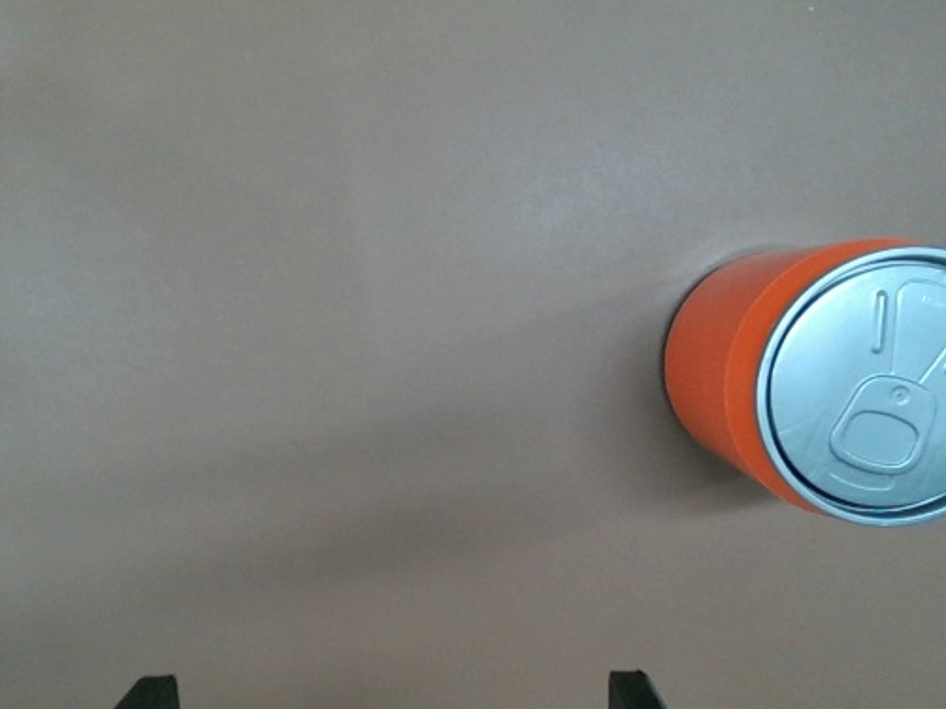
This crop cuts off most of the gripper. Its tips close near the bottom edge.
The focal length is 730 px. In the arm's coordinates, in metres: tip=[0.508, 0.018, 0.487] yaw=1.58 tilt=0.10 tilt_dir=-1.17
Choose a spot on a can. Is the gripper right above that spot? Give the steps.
Can: pixel (860, 372)
Where the gripper would land: (479, 399)
Gap right in the image ≈ 0.229 m
Gap up in the image ≈ 0.044 m
Image right, in the arm's axes = (cos(yaw), sin(yaw)) = (cos(1.58), sin(1.58)) = (-0.009, 1.000)
Image up, in the arm's axes = (-sin(yaw), cos(yaw)) = (-1.000, -0.009)
Move = gap right × image right + gap up × image up = 0.229 × (-0.009, 1.000) + 0.044 × (-1.000, -0.009) = (-0.046, 0.229) m
Goal = tip + move = (0.508, 0.018) + (-0.046, 0.229) = (0.462, 0.247) m
Distance to move = √((-0.046)² + 0.229²) = 0.234 m
Lined up (within 0.02 m)? 0.234 ≥ 0.02, so no
